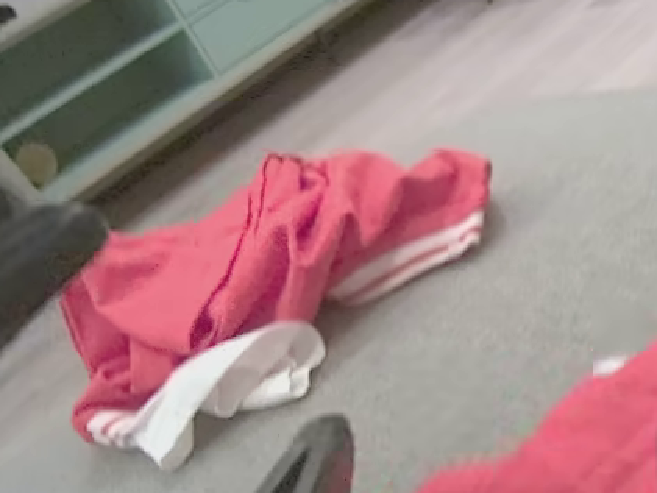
> Give me the difference in range between the spot at (255, 122) and the spot at (145, 411), the first being farther. Answer in cm.
211.4 centimeters
> From this vantage point, how far off is the low cabinet seen at (198, 17)? Answer in cm.
219.7 centimeters
> What is the Euclidean distance between the spot at (145, 411) and the low cabinet seen at (198, 17)? Answer in cm.
196.8 centimeters
> Work out how far the spot at (261, 372) is from the camera's viewpoint. Answer in cm.
34.1 centimeters
> I need to know if the spot at (8, 63) is closer than 99 centimeters to the camera.
no
> is the spot at (585, 108) more distant from the lens than the spot at (211, 426)
yes
